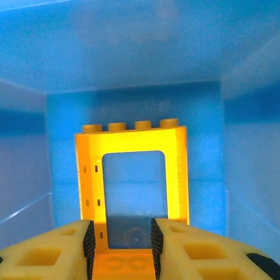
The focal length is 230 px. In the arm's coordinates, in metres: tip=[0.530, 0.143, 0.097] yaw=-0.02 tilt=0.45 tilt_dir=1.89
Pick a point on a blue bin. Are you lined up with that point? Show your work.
Blue bin: pixel (130, 65)
Going straight down, the gripper lands at: (137, 189)
Gap right in the picture ≈ 0.002 m
Gap up in the picture ≈ 0.073 m
Picture right, in the arm's axes = (cos(yaw), sin(yaw)) = (cos(-0.02), sin(-0.02)) = (1.000, -0.020)
Picture up, in the arm's axes = (-sin(yaw), cos(yaw)) = (0.020, 1.000)
Move = gap right × picture right + gap up × picture up = 0.002 × (1.000, -0.020) + 0.073 × (0.020, 1.000) = (0.003, 0.073) m
Goal = tip + move = (0.530, 0.143) + (0.003, 0.073) = (0.533, 0.216) m
Length of the move = √(0.003² + 0.073²) = 0.073 m
Lined up (within 0.02 m)? 0.073 ≥ 0.02, so no
